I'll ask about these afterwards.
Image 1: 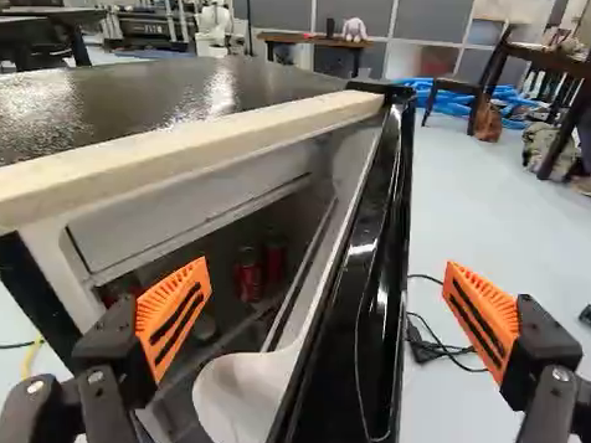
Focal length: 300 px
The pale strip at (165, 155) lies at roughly 0.23 meters from the camera.
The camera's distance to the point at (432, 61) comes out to 3.22 meters.
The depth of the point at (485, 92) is 2.49 meters.
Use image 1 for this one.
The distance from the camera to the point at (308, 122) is 0.32 meters.
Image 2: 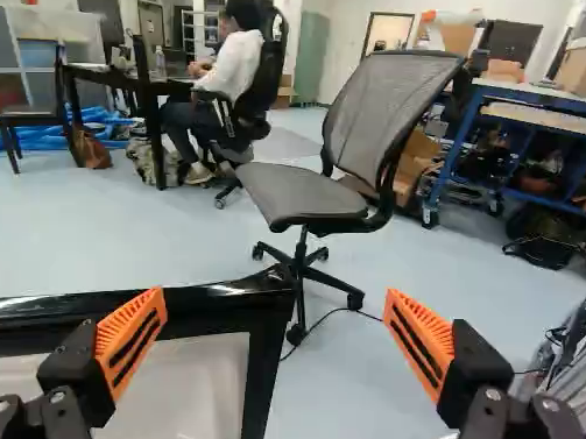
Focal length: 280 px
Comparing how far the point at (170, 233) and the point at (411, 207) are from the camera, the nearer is the point at (170, 233).
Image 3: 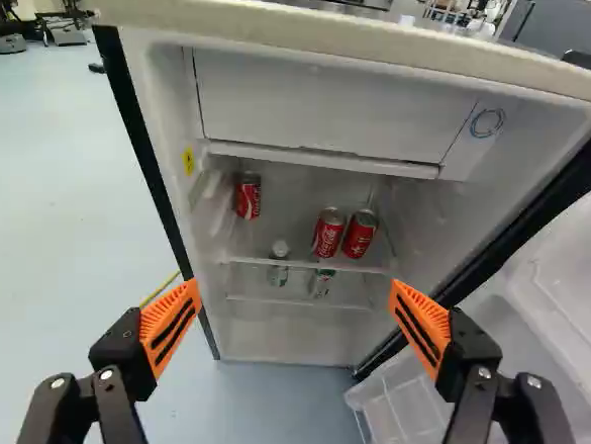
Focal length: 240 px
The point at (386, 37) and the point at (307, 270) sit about 0.56 meters from each other.
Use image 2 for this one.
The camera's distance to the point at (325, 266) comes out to 1.56 meters.
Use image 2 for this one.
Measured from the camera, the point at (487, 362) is 0.11 meters away.
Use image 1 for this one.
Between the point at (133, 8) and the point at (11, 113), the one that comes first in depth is the point at (11, 113).
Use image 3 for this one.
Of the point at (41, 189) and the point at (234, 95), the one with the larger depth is the point at (41, 189).
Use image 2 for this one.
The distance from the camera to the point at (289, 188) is 1.05 meters.
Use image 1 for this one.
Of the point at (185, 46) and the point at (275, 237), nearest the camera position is the point at (275, 237).
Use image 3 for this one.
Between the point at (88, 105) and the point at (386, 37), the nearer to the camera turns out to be the point at (386, 37).
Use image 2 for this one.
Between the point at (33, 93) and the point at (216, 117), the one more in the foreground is the point at (216, 117).
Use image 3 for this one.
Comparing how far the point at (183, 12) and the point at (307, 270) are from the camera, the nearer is the point at (183, 12).
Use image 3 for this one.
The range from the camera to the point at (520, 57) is 0.19 meters.
